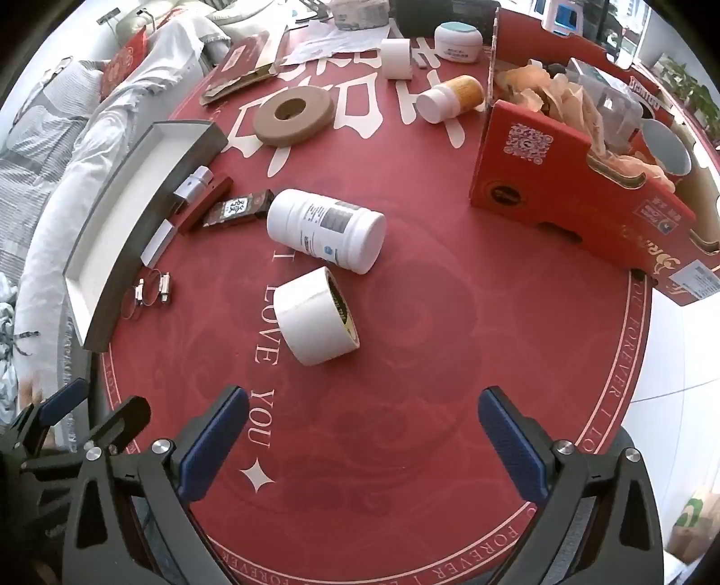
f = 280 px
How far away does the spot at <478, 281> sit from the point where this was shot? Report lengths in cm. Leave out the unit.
16.6
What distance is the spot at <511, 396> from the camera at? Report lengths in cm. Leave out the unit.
14.5
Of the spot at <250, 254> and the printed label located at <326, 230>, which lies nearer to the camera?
printed label located at <326, 230>
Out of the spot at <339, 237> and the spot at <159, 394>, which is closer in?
spot at <339, 237>
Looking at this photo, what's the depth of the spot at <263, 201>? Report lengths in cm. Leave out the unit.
19.7
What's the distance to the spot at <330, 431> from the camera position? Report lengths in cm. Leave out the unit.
15.9
